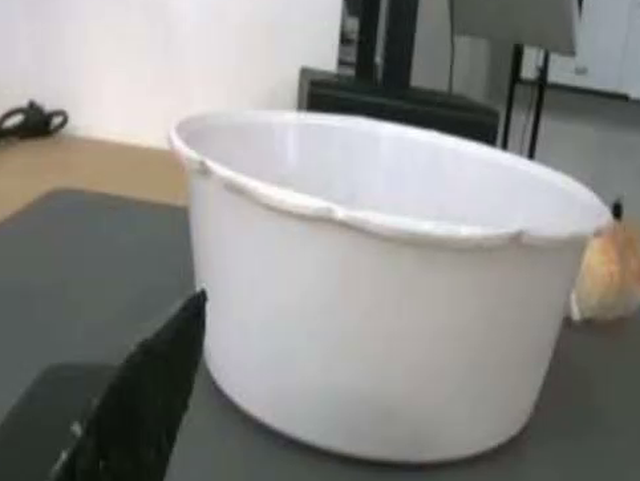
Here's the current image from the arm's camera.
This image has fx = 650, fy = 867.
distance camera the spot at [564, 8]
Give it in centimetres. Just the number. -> 170.2
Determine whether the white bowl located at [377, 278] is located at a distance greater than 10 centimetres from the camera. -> yep
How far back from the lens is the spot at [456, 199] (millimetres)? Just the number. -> 418
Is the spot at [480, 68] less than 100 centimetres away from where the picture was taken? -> nope
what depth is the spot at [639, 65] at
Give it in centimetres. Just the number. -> 277.7
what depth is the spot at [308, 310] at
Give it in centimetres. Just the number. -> 25.9
